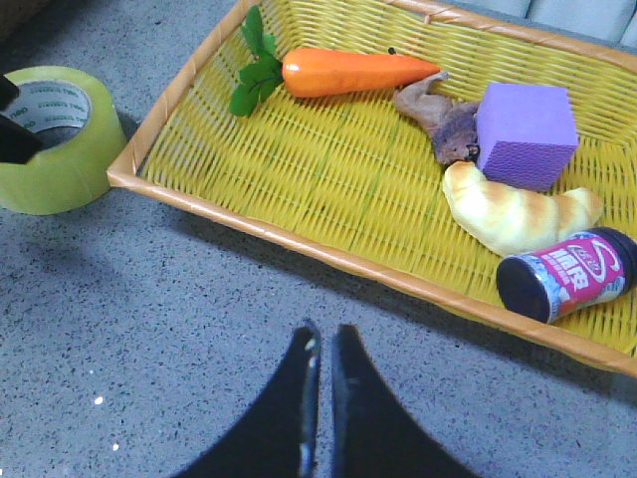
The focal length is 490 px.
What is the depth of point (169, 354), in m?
0.315
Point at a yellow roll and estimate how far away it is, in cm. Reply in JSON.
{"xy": [63, 178], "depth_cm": 34.6}
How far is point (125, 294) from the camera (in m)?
0.335
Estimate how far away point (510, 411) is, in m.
0.311
